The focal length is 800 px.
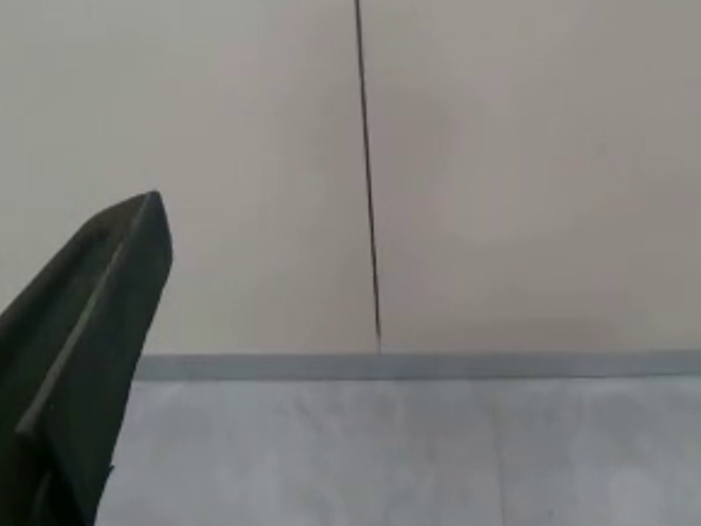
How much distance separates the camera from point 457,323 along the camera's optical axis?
779mm

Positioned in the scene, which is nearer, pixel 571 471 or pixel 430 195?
pixel 430 195

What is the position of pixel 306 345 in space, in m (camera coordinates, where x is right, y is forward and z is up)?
(-0.043, 0.807, -0.083)

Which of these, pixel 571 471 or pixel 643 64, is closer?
pixel 643 64

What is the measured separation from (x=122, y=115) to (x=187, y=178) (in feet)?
0.241

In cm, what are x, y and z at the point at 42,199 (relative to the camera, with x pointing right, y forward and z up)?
(-25.6, 67.9, 5.3)

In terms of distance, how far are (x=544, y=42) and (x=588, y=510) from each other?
476 millimetres

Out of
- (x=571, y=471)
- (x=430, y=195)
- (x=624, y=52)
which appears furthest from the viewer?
(x=571, y=471)

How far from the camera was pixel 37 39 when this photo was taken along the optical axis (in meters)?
0.573

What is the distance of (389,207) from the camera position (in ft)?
2.214

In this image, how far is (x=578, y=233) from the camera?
68.8 cm

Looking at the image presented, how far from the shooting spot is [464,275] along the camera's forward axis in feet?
2.398

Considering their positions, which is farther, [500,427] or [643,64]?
[500,427]

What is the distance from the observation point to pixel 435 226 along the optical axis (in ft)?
2.261

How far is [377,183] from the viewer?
65.6 cm

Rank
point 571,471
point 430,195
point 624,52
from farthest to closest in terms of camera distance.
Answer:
1. point 571,471
2. point 430,195
3. point 624,52

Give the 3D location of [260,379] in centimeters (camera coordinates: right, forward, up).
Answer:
(-10.1, 91.5, -13.3)

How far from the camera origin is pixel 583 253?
70.5 cm

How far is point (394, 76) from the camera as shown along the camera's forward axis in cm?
58.3

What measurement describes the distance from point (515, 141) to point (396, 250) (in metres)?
0.153

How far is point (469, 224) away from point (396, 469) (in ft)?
0.961

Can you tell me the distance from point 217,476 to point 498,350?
32.2cm

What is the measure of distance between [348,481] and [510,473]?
169 mm
